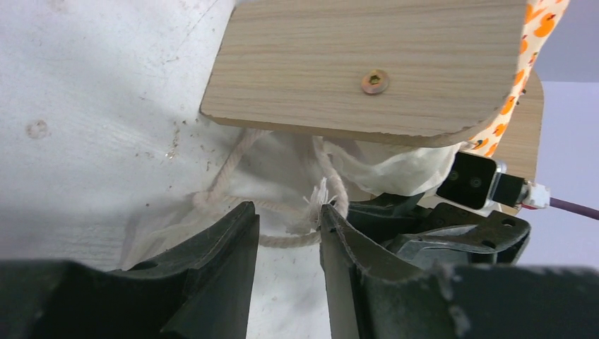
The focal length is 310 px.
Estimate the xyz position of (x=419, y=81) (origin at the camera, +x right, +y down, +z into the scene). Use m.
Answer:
(0.051, -0.038, 0.127)

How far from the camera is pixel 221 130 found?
0.195m

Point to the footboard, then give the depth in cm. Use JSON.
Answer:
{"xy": [367, 64], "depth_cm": 13.9}

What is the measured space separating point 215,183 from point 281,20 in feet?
0.345

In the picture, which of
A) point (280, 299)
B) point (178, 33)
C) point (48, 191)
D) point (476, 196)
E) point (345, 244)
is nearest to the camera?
point (345, 244)

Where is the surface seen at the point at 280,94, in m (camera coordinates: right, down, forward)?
(-0.009, -0.040, 0.154)

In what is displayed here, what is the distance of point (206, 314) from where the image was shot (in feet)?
0.224

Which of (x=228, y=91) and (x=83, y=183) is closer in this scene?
(x=83, y=183)

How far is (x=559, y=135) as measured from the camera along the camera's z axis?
0.730m

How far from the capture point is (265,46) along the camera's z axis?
0.167m

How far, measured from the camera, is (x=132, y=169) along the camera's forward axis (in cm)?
14.4

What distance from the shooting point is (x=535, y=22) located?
0.220m

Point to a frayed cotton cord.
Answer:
[283,239]

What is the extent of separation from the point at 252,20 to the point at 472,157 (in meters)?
0.190

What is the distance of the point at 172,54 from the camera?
0.505 ft

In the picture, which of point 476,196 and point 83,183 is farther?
point 476,196

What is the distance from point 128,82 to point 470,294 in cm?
15.0

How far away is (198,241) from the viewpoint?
0.092m

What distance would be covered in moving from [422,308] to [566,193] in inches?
35.34
